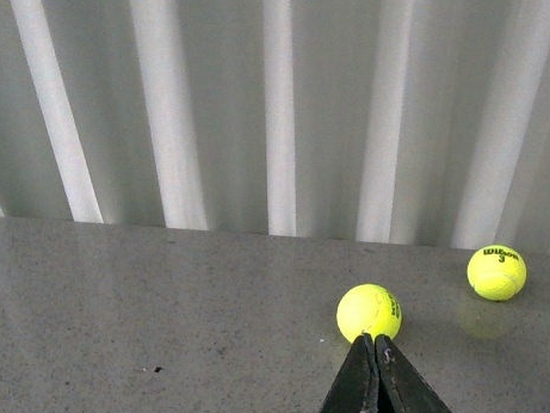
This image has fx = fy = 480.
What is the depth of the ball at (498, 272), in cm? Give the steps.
True size: about 6.6 cm
Edges: (468, 272), (525, 272)
Size in pixels = 525 - 468 = 57 px
Depth = focal length * true size / size in pixels = 480 * 6.6 / 57 = 55.6 cm
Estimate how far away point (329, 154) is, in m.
0.65
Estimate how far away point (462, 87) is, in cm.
59.6
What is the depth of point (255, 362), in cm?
48.1
